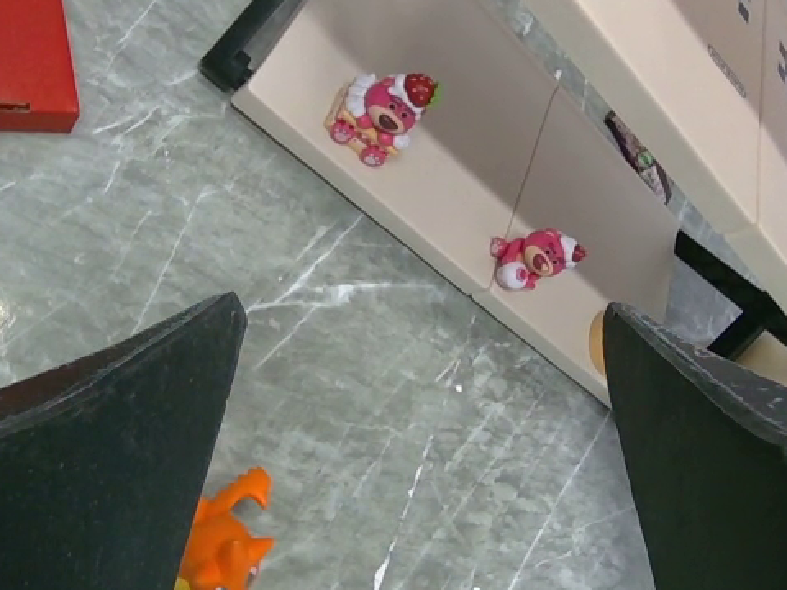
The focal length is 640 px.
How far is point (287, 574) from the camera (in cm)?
36.9
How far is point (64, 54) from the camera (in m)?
0.327
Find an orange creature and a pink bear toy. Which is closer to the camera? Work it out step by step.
Orange creature: at (223, 554), depth ≈ 29.4 cm
Pink bear toy: at (533, 258), depth ≈ 47.8 cm
Compare the depths: 29.4 < 47.8
Closer: orange creature
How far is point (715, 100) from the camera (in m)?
0.353
